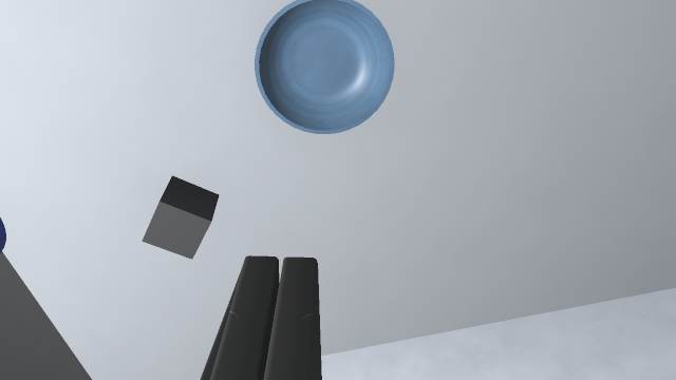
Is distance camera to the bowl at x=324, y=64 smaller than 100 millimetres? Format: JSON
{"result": false}

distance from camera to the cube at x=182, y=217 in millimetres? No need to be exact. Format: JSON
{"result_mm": 353}

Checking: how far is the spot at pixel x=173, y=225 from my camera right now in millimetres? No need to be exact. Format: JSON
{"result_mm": 355}

